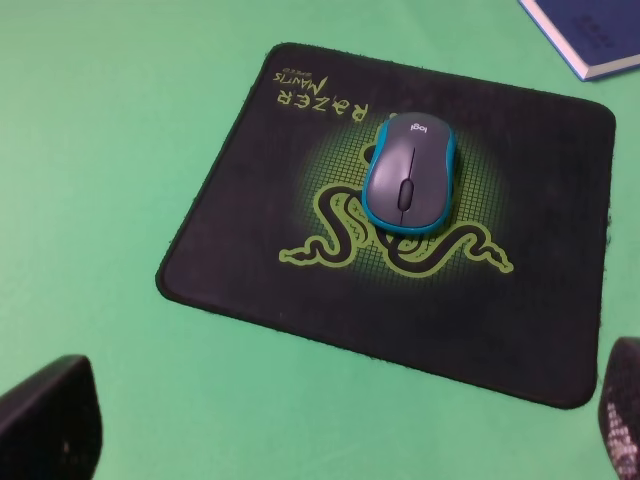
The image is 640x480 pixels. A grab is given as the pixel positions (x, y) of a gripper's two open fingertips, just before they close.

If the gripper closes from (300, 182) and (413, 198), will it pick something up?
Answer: No

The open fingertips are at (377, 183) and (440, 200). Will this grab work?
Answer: No

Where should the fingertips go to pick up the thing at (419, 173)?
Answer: [[351, 173], [465, 186]]

